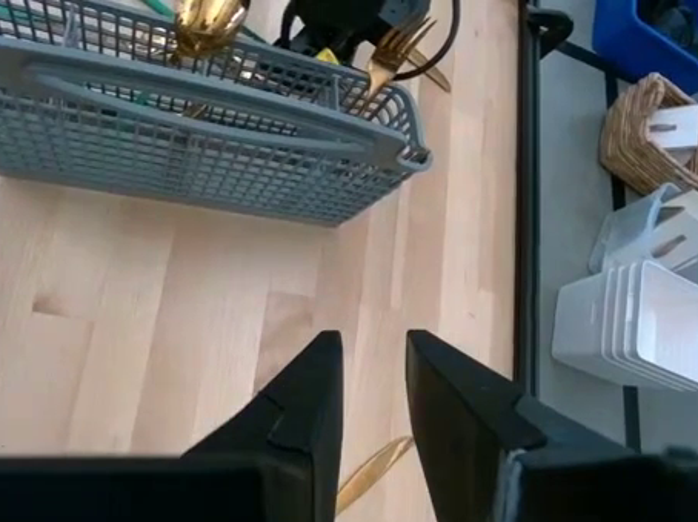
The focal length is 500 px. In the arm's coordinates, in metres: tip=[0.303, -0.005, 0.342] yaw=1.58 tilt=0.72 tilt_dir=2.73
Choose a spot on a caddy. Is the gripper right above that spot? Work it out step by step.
Caddy: at (182, 166)
Where the gripper would land: (196, 406)
Offset right in the image: about -0.034 m
Offset up in the image: about 0.170 m
Image right, in the arm's axes = (cos(yaw), sin(yaw)) = (cos(1.58), sin(1.58)) = (-0.009, 1.000)
Image up, in the arm's axes = (-sin(yaw), cos(yaw)) = (-1.000, -0.009)
Move = offset right * image right + offset up * image up = -0.034 * (-0.009, 1.000) + 0.170 * (-1.000, -0.009) = (-0.170, -0.036) m
New position = tip + move = (0.303, -0.005) + (-0.170, -0.036) = (0.133, -0.041) m
Length of the move = sqrt((-0.170)^2 + (-0.036)^2) = 0.174 m
Lined up (within 0.02 m)? 0.174 >= 0.02, so no
